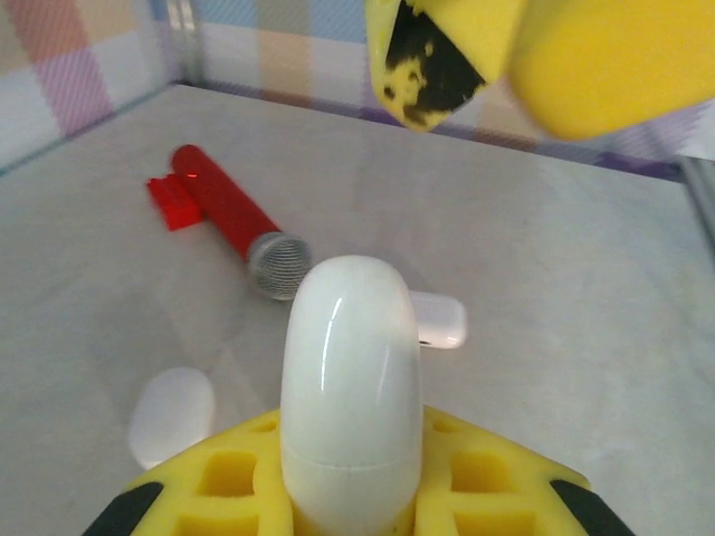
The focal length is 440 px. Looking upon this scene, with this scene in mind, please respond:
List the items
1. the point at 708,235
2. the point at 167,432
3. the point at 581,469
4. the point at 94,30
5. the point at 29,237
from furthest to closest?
1. the point at 94,30
2. the point at 708,235
3. the point at 29,237
4. the point at 581,469
5. the point at 167,432

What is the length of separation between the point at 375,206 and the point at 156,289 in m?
0.222

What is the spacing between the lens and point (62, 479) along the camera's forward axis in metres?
0.238

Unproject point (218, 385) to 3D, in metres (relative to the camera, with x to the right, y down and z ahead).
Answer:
(-0.087, 0.076, 0.286)

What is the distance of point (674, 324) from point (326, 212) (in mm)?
312

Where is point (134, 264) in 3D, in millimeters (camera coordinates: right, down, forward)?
(-183, -5, 369)

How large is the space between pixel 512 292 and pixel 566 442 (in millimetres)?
131

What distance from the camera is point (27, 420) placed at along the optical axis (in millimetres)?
262

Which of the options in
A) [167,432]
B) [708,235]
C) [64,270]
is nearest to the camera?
[167,432]

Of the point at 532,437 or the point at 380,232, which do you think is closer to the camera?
the point at 532,437

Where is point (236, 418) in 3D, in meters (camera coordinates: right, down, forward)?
(-0.071, 0.092, 0.270)

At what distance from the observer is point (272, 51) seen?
0.672m

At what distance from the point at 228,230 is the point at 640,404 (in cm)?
33.0

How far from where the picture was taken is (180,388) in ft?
0.833

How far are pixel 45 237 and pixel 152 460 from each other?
27.1 cm

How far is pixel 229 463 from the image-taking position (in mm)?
68

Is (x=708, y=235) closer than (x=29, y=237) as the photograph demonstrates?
No

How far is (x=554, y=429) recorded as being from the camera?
0.898 feet

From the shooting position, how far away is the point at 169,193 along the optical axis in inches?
16.19

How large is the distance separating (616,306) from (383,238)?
0.667 ft

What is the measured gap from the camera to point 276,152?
526mm

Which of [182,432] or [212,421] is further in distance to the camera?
[212,421]

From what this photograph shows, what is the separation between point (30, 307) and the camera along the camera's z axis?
0.328 metres
